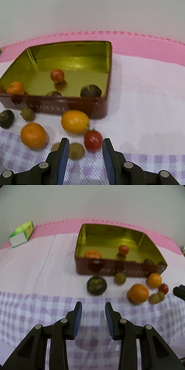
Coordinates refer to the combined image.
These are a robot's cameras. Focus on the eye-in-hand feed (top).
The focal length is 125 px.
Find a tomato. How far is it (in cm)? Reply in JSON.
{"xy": [93, 140], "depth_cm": 15.9}
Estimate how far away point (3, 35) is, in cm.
43.2
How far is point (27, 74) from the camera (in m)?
0.298
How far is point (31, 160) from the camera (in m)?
0.174
